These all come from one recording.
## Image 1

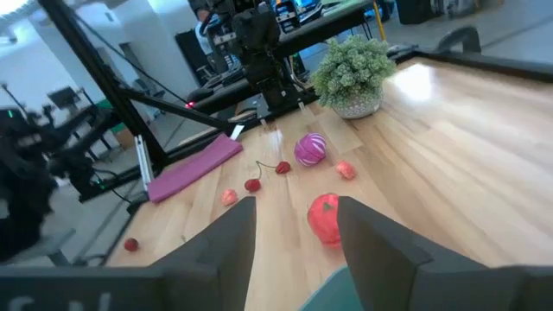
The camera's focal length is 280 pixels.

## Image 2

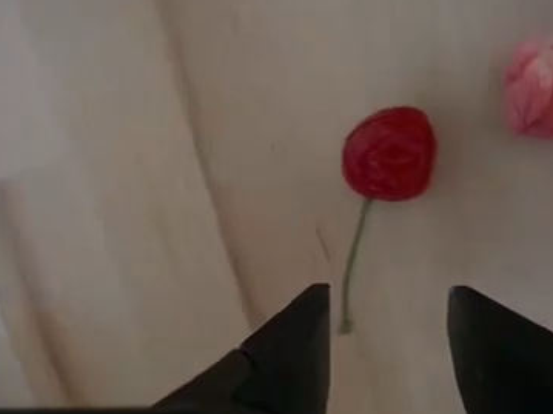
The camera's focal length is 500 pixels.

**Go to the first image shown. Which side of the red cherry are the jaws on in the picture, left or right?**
right

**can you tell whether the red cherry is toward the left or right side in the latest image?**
right

